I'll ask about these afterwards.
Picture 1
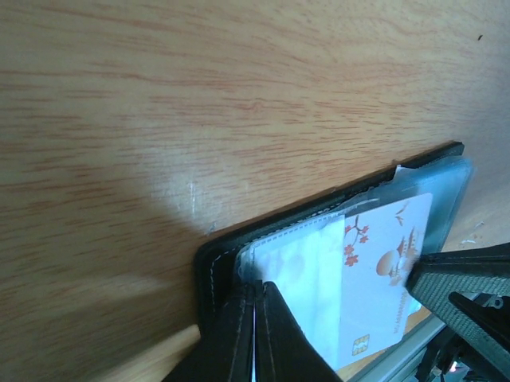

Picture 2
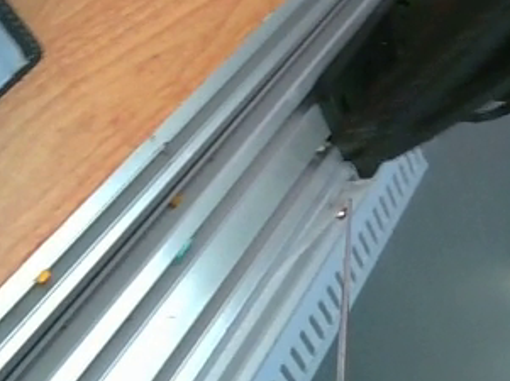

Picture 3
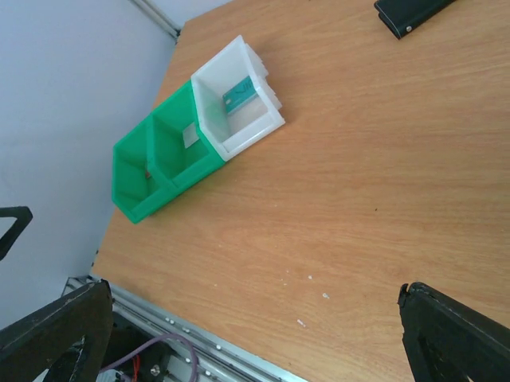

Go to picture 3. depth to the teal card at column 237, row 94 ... 59.0 cm.
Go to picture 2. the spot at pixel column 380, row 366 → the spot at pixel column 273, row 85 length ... 19.5 cm.
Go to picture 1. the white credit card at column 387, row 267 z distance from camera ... 12.9 cm.
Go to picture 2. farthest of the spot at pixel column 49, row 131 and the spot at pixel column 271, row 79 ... The spot at pixel column 271, row 79.
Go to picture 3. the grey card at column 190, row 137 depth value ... 64.3 cm.
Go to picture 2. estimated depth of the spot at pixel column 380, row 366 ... 41.6 cm.
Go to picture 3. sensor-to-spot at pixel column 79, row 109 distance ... 73.5 cm.
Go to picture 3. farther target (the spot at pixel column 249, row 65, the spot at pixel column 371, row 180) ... The spot at pixel column 249, row 65.
